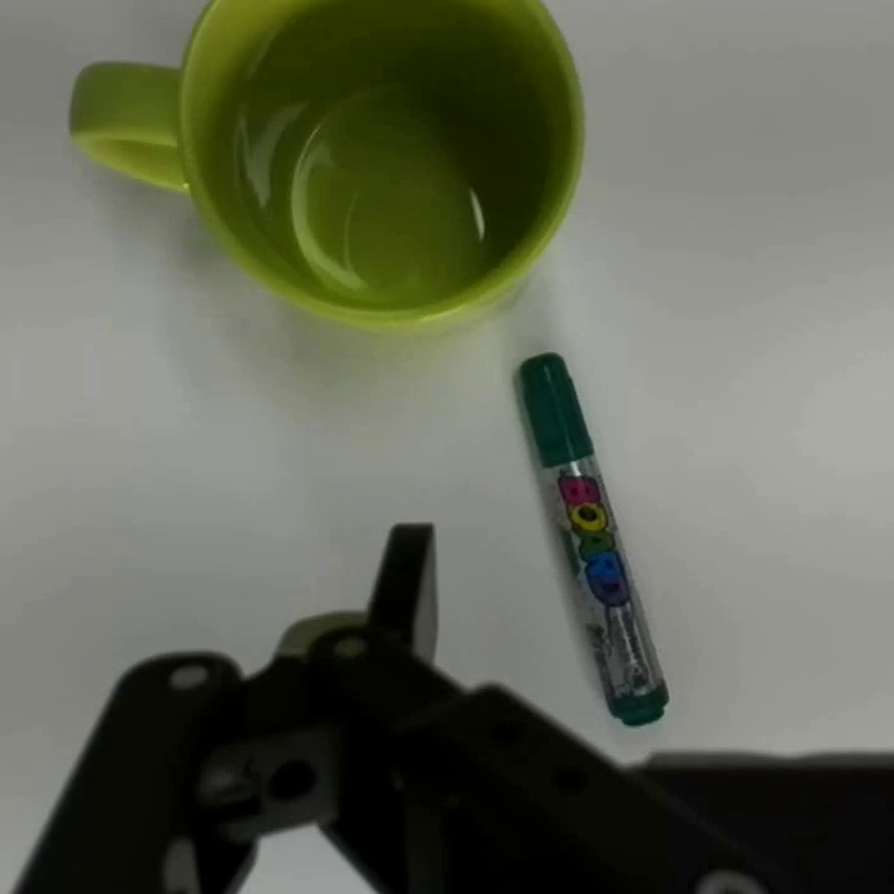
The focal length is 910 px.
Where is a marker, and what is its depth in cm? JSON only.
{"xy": [594, 540], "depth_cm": 27.8}
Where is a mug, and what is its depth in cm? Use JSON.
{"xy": [385, 186], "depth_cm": 27.4}
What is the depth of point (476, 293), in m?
0.207
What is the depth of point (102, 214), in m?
0.284
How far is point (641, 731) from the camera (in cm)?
29.8
